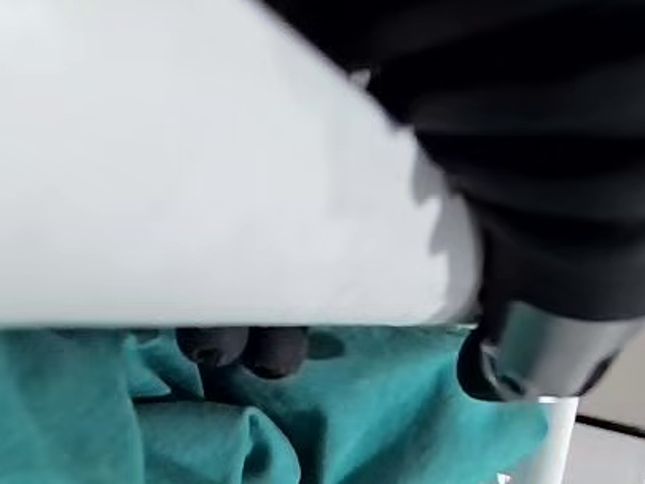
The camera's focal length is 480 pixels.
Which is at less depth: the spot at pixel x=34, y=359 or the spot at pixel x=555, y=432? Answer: The spot at pixel x=34, y=359.
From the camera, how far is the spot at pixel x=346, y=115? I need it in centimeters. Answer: 5.8 centimeters.
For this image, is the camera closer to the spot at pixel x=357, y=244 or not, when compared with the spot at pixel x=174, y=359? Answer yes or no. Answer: Yes.
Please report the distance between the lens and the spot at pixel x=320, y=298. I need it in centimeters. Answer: 7.0 centimeters.
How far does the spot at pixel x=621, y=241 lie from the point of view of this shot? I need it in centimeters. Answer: 4.9 centimeters.
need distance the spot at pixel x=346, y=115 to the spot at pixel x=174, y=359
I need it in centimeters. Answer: 9.0 centimeters.
